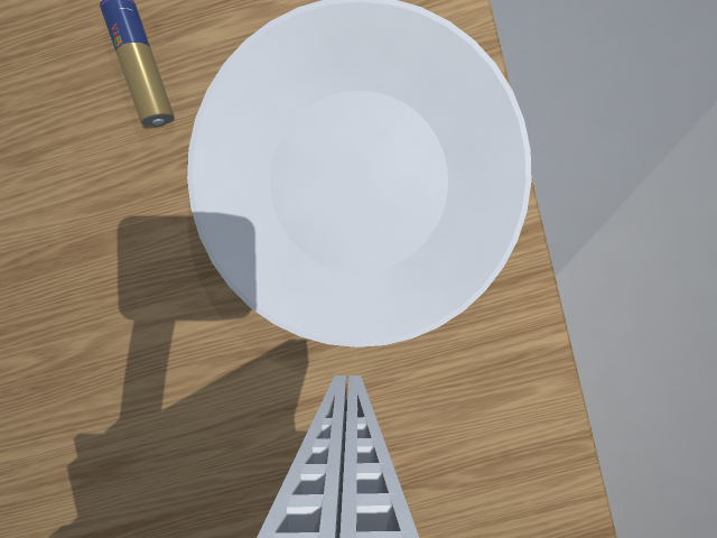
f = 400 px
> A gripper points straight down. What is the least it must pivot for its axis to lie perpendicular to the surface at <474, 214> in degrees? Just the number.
32
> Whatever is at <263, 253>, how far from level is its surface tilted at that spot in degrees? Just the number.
31
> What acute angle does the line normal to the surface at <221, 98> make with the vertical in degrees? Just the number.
32
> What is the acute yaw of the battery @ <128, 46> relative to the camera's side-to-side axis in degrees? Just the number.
73
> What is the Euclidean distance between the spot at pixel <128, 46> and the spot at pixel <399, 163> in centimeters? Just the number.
16.1
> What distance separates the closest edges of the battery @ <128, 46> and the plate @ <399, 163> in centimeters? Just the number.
2.4
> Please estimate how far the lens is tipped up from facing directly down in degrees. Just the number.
7
